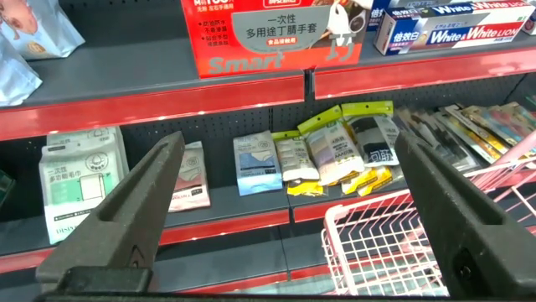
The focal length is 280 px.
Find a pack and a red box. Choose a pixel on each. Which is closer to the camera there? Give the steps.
Pack: at (260, 179), depth ≈ 72.4 cm
Red box: at (255, 36), depth ≈ 34.7 cm
Compare the depths: 34.7 < 72.4
Answer: red box
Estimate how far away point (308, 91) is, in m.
0.41
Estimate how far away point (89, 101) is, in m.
0.36
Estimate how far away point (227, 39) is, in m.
0.34
